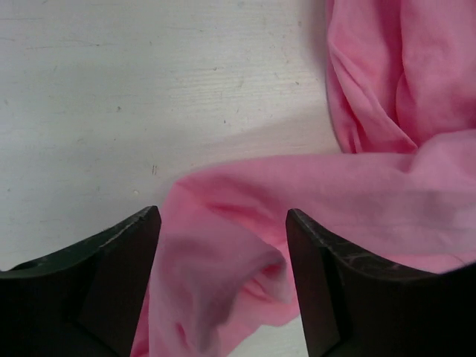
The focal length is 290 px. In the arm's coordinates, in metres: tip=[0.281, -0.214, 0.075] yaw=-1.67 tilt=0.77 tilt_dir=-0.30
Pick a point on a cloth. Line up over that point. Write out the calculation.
Cloth: at (400, 198)
Spot straight below the gripper: (212, 198)
Error right in the image ≈ 0.099 m
Error up in the image ≈ 0.006 m
Image right, in the arm's axes = (cos(yaw), sin(yaw)) = (cos(-1.67), sin(-1.67)) = (-0.099, -0.995)
Image up, in the arm's axes = (-sin(yaw), cos(yaw)) = (0.995, -0.099)
Move = error right × image right + error up × image up = 0.099 × (-0.099, -0.995) + 0.006 × (0.995, -0.099) = (-0.004, -0.099) m
Target = tip + move = (0.281, -0.214) + (-0.004, -0.099) = (0.277, -0.313) m
Distance to move = √((-0.004)² + (-0.099)²) = 0.099 m
Lined up before moving (within 0.02 m)? 0.099 ≥ 0.02, so no
